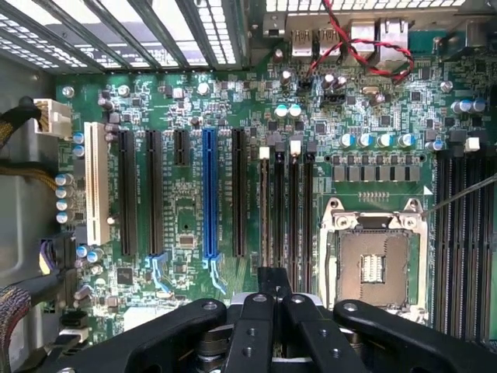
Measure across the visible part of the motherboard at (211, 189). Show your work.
Real size ~ 28.8 cm
Edge pixels: (57, 191), (464, 187)
Size in pixels = sqrt((464 - 57)**2 + (191 - 187)**2) = 407 px
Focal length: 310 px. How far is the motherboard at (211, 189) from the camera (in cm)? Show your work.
Depth = focal length * real size / size in pixels = 310 * 28.8 / 407 = 21.9 cm
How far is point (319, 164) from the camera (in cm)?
21.8
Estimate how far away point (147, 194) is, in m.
0.22
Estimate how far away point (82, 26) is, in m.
0.15
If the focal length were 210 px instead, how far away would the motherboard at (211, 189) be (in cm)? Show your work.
Depth = focal length * real size / size in pixels = 210 * 28.8 / 407 = 14.9 cm
